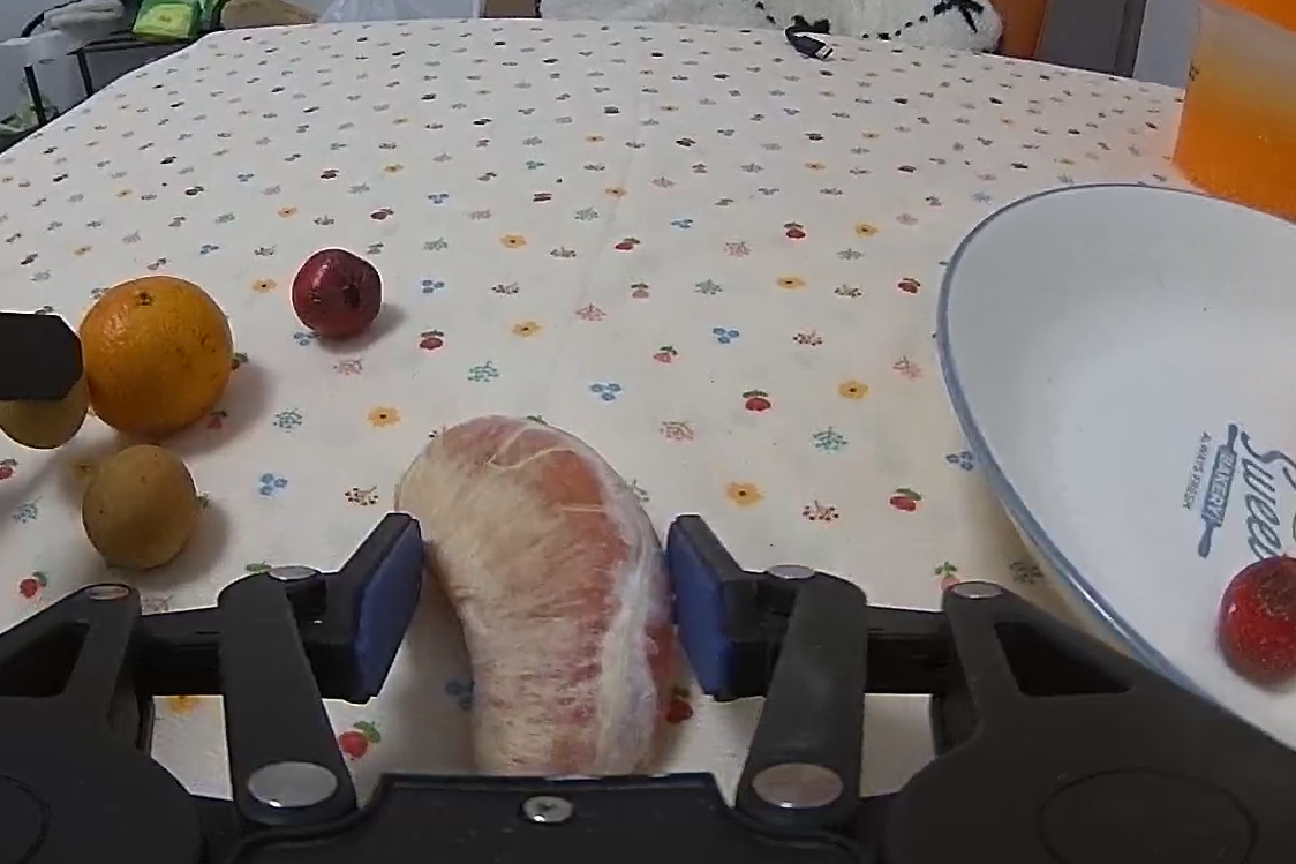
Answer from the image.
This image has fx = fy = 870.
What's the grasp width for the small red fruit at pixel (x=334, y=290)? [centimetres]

2.5 cm

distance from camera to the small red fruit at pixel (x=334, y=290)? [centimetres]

22.7 cm

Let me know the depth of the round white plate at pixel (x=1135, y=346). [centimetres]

20.1 cm

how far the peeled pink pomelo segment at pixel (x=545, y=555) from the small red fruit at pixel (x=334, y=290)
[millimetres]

126 mm

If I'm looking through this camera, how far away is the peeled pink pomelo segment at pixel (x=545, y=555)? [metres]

0.123 m

